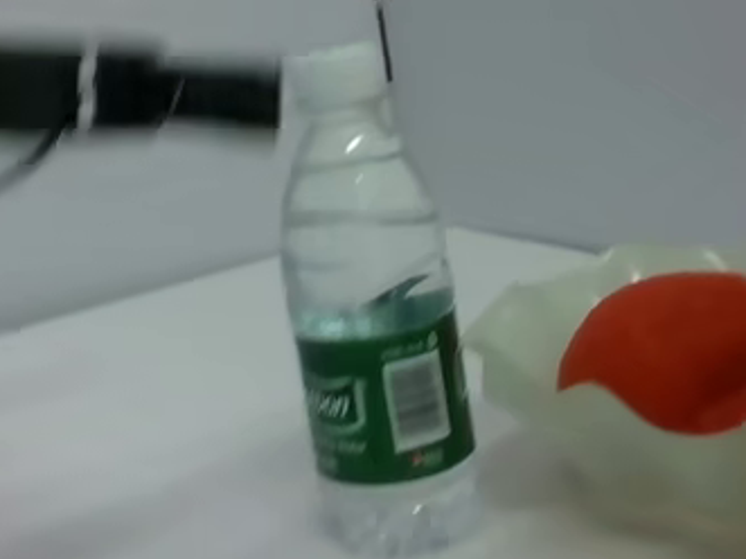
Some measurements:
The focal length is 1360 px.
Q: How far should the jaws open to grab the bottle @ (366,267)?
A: Maybe 5.7cm.
